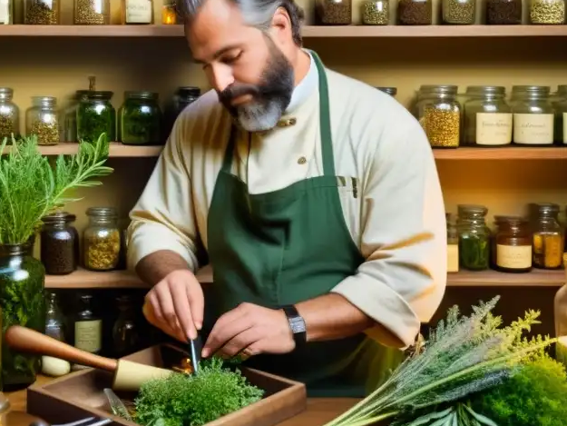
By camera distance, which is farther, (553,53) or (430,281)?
(553,53)

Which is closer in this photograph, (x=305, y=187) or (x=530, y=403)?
(x=530, y=403)

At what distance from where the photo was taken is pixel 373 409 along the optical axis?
1274mm

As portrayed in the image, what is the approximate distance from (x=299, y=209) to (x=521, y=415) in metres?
0.79

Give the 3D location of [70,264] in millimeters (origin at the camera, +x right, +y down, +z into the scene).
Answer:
(-604, 146, 2292)

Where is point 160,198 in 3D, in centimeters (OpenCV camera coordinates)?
(-31, -4, 205)

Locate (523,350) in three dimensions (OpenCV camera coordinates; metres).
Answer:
(0.36, 0.21, 1.25)

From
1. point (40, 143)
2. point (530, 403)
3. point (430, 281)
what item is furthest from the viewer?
point (40, 143)

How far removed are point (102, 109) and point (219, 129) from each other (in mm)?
456

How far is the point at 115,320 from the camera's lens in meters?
2.40

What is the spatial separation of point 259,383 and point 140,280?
910 mm

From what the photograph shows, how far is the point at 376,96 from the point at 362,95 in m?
0.04

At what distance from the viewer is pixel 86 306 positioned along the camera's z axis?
230cm

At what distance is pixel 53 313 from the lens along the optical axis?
197 cm

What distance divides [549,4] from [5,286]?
1.63 meters

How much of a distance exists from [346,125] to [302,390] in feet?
2.40

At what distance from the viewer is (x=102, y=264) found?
7.58 ft

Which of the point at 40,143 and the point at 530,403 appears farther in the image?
the point at 40,143

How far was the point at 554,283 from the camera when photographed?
2.32 metres

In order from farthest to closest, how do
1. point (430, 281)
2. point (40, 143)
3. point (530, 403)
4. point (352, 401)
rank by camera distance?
point (40, 143) → point (430, 281) → point (352, 401) → point (530, 403)

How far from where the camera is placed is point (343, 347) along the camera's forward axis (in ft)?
6.13

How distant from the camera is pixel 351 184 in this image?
1.87m

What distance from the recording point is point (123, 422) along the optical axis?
1.20 m
